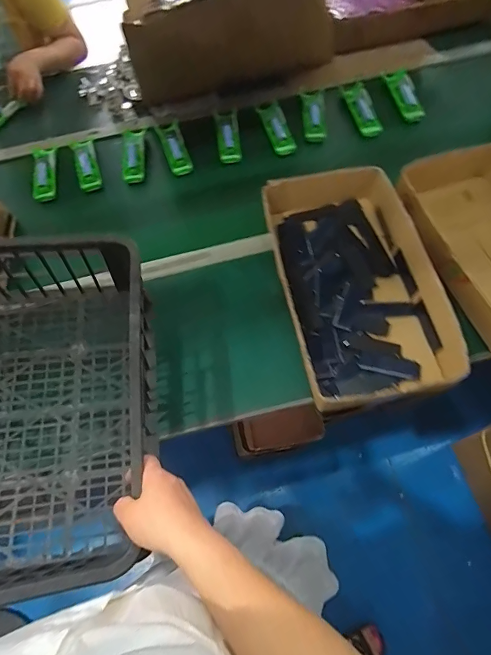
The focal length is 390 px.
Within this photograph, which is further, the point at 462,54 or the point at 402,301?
the point at 462,54

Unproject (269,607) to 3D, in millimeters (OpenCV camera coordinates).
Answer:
(18, 217, 302)

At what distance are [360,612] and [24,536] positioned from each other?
1.06 meters

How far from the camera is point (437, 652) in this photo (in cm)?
105.0

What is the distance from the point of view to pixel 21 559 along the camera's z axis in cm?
47.9

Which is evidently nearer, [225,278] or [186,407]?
[186,407]

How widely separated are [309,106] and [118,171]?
467 millimetres

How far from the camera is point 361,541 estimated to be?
46.38 inches

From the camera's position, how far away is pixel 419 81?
1006 mm

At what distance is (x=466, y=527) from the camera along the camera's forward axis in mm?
1163

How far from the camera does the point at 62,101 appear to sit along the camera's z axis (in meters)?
1.07

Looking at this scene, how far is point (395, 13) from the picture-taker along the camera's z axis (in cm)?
99.8

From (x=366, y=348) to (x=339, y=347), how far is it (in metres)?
0.04

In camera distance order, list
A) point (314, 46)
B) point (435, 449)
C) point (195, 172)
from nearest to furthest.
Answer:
1. point (195, 172)
2. point (314, 46)
3. point (435, 449)

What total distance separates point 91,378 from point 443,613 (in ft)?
3.90

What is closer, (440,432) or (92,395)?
(92,395)

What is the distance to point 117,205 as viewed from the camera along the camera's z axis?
0.88 m

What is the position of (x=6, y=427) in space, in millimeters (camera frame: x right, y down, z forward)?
(-333, 139, 548)

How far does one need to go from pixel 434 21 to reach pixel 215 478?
56.07 inches

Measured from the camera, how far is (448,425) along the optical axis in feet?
4.02

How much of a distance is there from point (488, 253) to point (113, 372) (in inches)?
27.71

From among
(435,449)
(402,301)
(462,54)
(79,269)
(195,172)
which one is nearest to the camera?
(402,301)

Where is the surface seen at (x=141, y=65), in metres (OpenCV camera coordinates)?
(-0.229, -0.582, 0.866)
